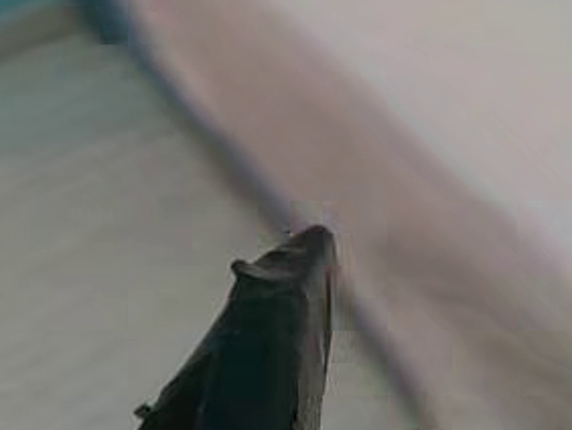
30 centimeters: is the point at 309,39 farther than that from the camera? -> yes
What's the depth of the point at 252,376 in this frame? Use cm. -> 7.3 centimeters
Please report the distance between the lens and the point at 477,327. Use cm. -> 42.4 centimeters
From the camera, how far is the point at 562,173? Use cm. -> 39.5 centimeters
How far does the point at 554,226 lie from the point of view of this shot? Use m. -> 0.375 meters
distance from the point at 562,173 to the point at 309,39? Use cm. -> 19.5 centimeters
